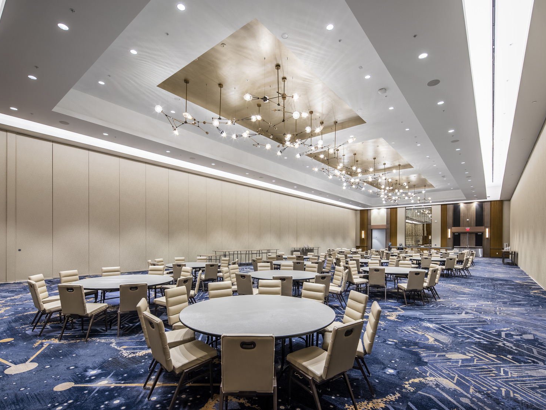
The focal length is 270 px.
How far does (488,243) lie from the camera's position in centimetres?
2233

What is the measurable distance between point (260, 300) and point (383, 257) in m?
12.5

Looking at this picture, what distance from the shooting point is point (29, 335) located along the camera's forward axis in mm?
4631

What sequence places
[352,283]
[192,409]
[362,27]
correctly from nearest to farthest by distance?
[192,409] < [362,27] < [352,283]

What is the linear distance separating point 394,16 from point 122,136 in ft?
28.2

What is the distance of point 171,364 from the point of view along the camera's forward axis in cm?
266

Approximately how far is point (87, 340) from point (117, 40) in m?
5.63

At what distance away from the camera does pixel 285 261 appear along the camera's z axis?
10684 millimetres

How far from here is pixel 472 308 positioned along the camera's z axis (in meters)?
6.71

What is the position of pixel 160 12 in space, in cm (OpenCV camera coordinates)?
(-194, -333, 470)

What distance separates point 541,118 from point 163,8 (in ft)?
32.5

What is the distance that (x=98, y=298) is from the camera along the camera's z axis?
7546 millimetres

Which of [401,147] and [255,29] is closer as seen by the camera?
[255,29]

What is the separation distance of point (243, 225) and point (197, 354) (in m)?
14.1

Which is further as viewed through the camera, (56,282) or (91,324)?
(56,282)

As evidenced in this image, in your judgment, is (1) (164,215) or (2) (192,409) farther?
(1) (164,215)

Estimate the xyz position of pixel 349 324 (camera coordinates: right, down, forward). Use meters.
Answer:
(0.70, 1.09, 2.47)

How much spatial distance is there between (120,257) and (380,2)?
1208cm

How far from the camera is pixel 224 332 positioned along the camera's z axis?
8.48 ft

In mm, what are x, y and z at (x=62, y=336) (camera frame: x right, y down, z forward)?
(-3542, 2208, 4569)

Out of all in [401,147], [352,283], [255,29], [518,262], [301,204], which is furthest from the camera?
[301,204]

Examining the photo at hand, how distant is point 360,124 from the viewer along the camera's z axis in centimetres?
917

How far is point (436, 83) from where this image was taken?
5612 mm
